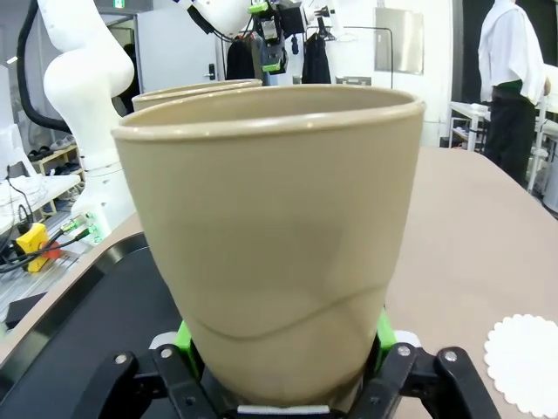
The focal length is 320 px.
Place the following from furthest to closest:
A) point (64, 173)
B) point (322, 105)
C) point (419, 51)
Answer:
point (419, 51) → point (64, 173) → point (322, 105)

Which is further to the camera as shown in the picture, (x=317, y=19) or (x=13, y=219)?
(x=13, y=219)

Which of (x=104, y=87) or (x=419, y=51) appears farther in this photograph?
(x=419, y=51)

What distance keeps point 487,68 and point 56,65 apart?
2314mm

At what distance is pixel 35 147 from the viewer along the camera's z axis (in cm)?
248.7

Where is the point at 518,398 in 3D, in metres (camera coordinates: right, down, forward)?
(0.149, 0.114, 0.136)

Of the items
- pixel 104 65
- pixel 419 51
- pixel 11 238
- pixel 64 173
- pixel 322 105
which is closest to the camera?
pixel 322 105

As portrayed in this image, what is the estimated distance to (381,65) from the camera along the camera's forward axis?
130.19 inches

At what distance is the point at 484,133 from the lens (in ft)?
7.172

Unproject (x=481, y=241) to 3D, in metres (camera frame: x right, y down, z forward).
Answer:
(0.215, 0.025, 0.296)

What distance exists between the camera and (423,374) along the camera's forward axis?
89 mm

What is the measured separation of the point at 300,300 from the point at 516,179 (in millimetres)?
2121

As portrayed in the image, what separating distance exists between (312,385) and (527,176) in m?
3.036

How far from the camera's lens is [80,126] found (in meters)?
0.464

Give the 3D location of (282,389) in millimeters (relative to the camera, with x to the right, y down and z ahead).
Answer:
(0, 57, 95)

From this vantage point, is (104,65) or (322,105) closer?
(322,105)

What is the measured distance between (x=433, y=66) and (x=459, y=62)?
1.208ft

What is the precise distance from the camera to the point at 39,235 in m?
0.519

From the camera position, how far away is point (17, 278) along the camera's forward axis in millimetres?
487

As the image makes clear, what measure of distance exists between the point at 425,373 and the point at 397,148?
0.075 metres

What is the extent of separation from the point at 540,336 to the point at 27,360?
393 millimetres

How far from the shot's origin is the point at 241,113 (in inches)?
4.44

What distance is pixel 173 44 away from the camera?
11.136ft
